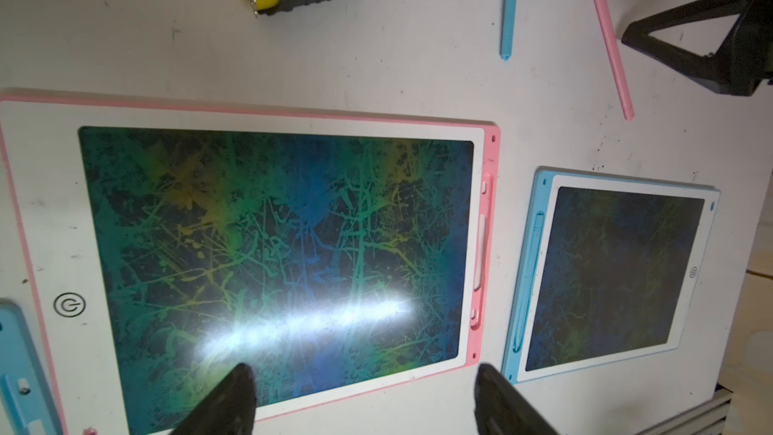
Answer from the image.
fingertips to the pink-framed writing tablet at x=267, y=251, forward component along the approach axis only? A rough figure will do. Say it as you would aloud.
Nine centimetres

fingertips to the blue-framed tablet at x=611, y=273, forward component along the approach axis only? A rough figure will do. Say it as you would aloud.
Eighteen centimetres

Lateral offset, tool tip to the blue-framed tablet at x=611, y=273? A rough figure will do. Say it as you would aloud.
Right by twenty-six centimetres

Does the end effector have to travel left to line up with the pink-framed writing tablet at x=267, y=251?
Yes

